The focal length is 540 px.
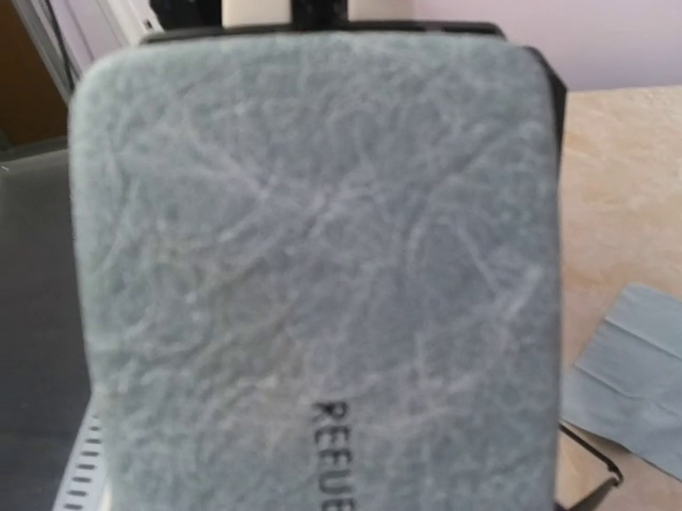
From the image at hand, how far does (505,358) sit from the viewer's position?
0.215ft

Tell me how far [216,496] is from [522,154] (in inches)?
2.27

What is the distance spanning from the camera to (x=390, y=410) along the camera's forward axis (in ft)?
0.220

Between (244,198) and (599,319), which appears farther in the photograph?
(599,319)

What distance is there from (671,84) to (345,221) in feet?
2.389

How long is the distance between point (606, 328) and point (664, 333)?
0.043 m

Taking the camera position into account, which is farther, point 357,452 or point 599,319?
point 599,319

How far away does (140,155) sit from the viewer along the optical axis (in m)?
0.061

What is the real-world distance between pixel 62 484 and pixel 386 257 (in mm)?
415

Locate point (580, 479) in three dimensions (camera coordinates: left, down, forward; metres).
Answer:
(-0.152, 0.139, 0.306)

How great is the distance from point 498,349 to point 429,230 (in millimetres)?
17

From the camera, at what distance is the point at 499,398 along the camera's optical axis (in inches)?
2.60

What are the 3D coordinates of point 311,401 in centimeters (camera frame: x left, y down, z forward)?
(0.3, 1.8, 6.7)

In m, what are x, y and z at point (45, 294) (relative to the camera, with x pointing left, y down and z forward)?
(0.307, 0.041, 0.533)

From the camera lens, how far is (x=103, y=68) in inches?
2.39

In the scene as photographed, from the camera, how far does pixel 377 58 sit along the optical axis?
6.2 centimetres

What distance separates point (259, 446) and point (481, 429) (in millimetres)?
28

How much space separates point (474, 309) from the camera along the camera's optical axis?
65 millimetres

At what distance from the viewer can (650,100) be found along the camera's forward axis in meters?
0.557

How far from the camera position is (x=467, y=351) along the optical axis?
65mm

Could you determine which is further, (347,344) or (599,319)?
(599,319)
